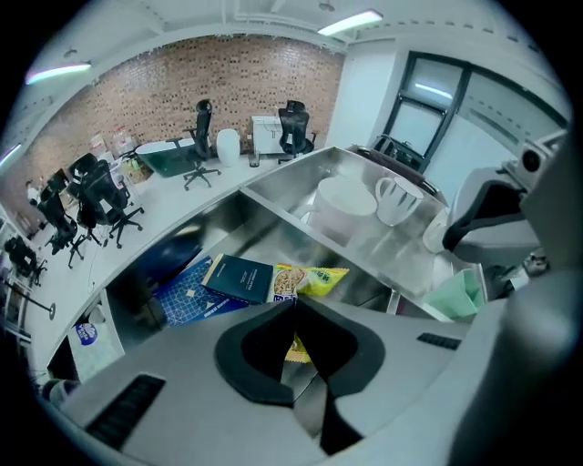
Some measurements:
Input: Point to a blue book, then give the depth in inches.
Output: (239, 278), 6.2 inches
Input: Which is closest to the camera between point (170, 291) and point (265, 196)?
Output: point (170, 291)
